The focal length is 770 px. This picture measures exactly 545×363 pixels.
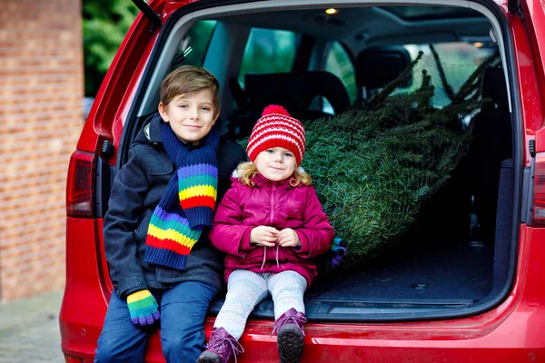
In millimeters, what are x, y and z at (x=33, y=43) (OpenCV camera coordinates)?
(-1714, -992, 5543)

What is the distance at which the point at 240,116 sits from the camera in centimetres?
444

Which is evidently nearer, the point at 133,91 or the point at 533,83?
the point at 533,83

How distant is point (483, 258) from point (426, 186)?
432 millimetres

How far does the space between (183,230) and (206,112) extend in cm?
46

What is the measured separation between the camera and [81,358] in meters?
2.81

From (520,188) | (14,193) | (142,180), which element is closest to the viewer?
(520,188)

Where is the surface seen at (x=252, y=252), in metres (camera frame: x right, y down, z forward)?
(-0.07, 0.26, 2.83)

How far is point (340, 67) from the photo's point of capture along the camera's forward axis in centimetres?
549

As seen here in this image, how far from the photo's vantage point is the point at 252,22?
477cm

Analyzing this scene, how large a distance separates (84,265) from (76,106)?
3.36m

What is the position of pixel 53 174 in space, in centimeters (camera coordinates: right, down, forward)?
(-166, -5, 586)

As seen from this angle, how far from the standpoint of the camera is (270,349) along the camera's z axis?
2.49m

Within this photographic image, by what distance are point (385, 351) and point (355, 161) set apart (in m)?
1.05

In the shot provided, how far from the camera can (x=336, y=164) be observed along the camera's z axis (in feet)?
10.6

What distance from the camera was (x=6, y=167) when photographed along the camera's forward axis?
17.7 ft

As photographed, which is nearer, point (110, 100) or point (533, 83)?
point (533, 83)

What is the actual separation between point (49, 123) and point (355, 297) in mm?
3602

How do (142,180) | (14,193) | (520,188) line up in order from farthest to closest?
(14,193), (142,180), (520,188)

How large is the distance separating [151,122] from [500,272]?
4.52ft

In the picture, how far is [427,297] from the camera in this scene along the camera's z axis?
2.80 meters

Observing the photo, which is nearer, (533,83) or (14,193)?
(533,83)

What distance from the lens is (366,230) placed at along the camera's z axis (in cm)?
306
